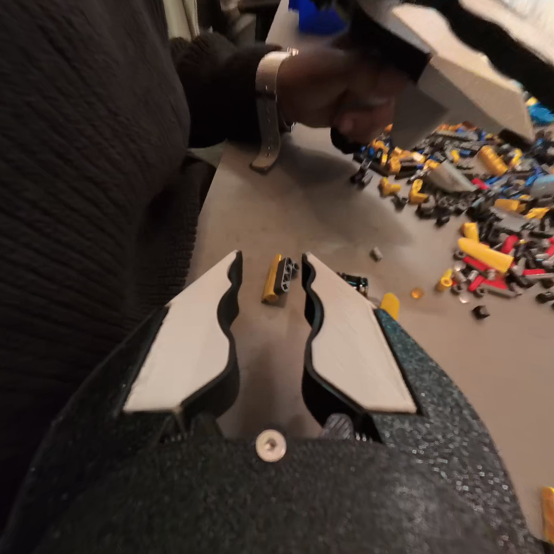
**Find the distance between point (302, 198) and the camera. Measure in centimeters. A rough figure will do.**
25 centimeters.

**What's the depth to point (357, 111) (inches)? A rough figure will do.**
8 inches.

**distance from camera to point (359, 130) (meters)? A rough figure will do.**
0.22 meters.

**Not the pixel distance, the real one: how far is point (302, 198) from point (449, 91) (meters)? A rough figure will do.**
0.13 meters.

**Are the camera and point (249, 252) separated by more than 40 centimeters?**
Nope.

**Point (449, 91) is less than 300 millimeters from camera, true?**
Yep.

